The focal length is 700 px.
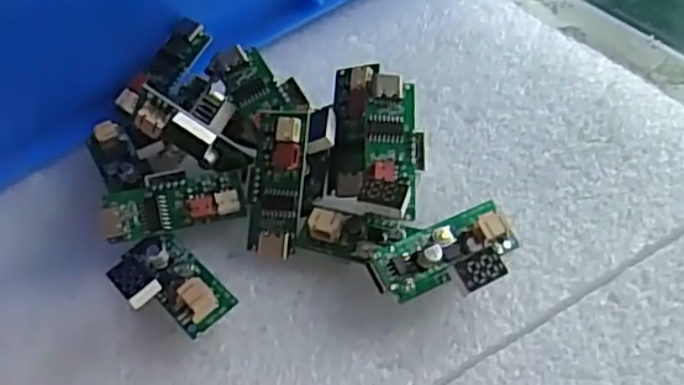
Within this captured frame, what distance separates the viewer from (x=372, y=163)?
7.38 inches

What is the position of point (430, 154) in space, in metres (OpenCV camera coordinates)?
(0.026, -0.011, 0.206)

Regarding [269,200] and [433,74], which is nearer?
[269,200]

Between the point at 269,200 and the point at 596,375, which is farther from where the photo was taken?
the point at 269,200

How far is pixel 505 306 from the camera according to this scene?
16.7 cm

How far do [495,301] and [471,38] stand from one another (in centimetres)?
11.0

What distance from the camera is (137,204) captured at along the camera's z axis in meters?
0.191

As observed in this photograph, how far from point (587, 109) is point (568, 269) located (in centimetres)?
6.2

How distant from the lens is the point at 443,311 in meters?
0.169

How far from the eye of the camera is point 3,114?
0.736 feet

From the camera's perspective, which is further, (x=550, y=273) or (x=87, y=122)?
(x=87, y=122)

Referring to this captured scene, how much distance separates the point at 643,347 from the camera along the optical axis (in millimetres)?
154

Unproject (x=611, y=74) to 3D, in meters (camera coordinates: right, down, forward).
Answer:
(0.085, -0.037, 0.220)

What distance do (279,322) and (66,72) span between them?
0.119 m

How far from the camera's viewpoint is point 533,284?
16.9 centimetres

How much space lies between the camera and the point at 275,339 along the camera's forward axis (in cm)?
17.0

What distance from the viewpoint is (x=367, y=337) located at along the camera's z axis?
0.167 meters

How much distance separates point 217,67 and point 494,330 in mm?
114

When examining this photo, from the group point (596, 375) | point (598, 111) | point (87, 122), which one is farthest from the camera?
point (87, 122)

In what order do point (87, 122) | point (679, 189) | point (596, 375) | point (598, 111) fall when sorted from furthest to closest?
point (87, 122), point (598, 111), point (679, 189), point (596, 375)

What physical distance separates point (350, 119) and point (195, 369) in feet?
0.256

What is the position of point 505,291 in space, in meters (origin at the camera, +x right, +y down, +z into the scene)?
(0.040, 0.024, 0.169)
